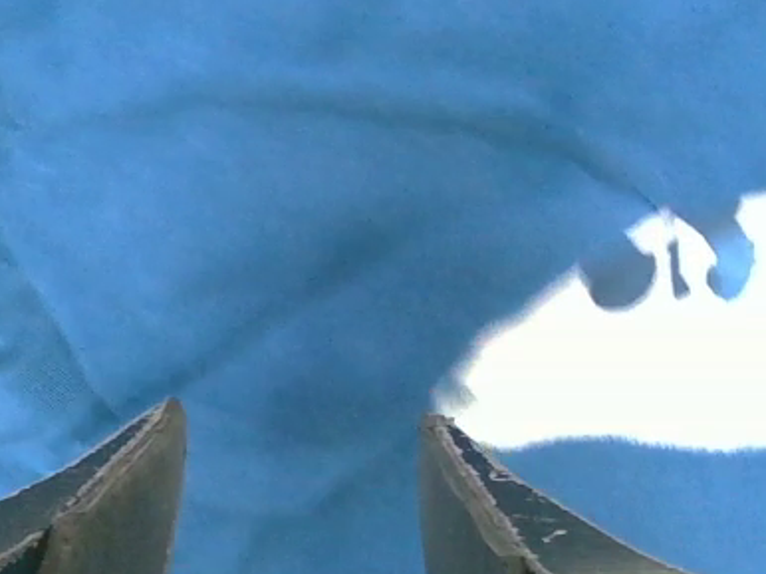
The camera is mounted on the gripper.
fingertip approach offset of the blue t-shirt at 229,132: 11cm.
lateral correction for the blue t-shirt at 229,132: Left.
